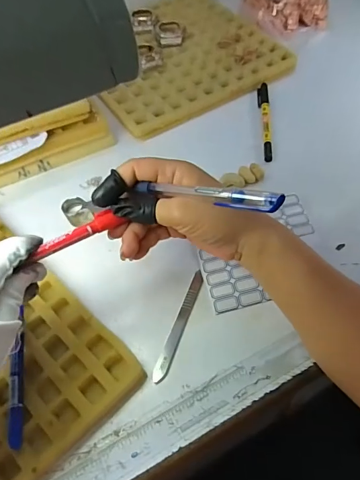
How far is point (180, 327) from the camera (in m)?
0.343
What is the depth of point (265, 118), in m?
0.481
